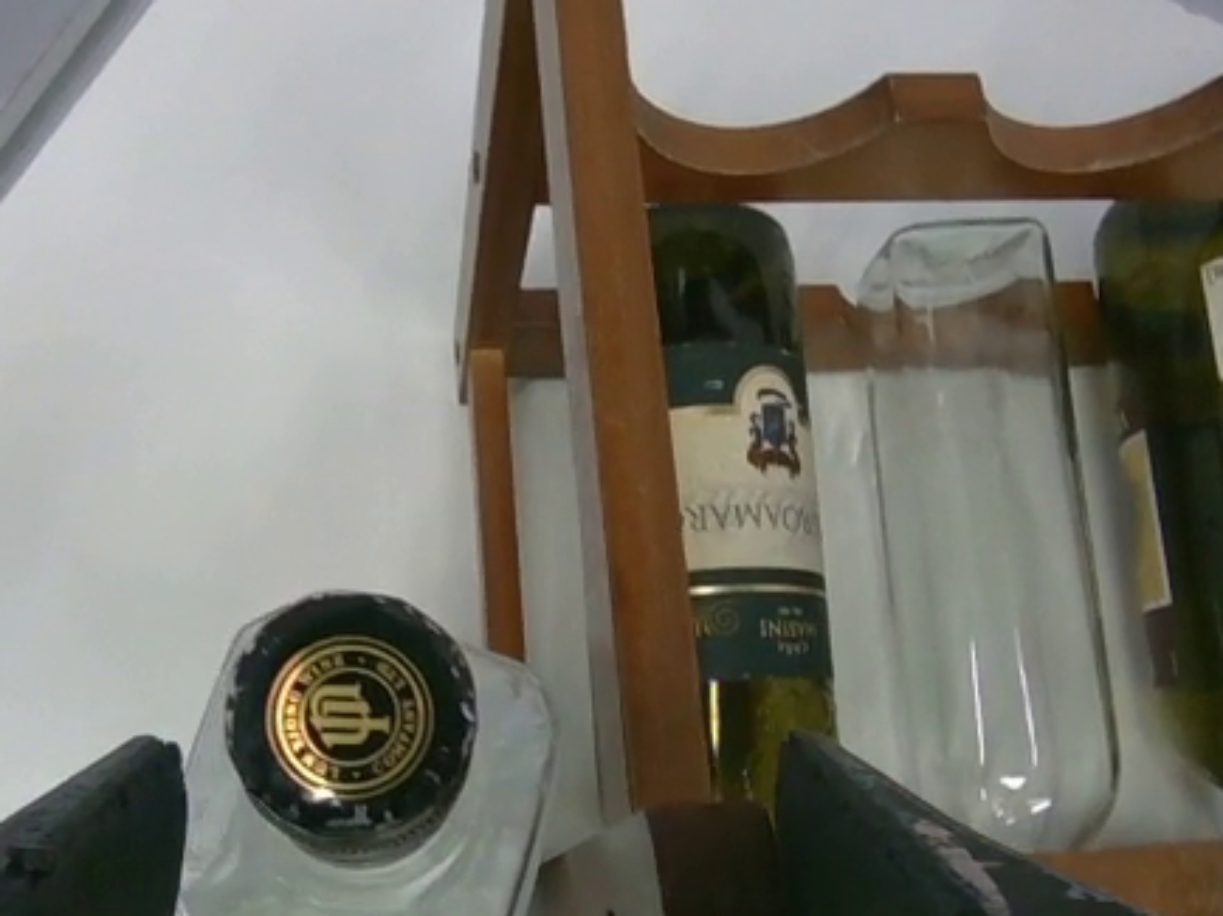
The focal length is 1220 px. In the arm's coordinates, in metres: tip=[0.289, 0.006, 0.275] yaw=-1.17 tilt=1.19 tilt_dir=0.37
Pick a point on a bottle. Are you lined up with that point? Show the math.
Bottle: at (350, 731)
Where the gripper would land if lowered vertically: (473, 764)
Error right in the picture: about -0.014 m
Error up in the picture: about 0.000 m
Picture right, in the arm's axes = (cos(yaw), sin(yaw)) = (cos(-1.17), sin(-1.17)) = (0.390, -0.921)
Picture up, in the arm's axes = (-sin(yaw), cos(yaw)) = (0.921, 0.390)
Move = error right * picture right + error up * picture up = -0.014 * (0.390, -0.921) + 0.000 * (0.921, 0.390) = (-0.005, 0.013) m
Goal = tip + move = (0.289, 0.006) + (-0.005, 0.013) = (0.284, 0.019) m
Distance to move = sqrt((-0.005)^2 + 0.013^2) = 0.014 m
Lined up (within 0.02 m)? 0.014 < 0.02, so yes
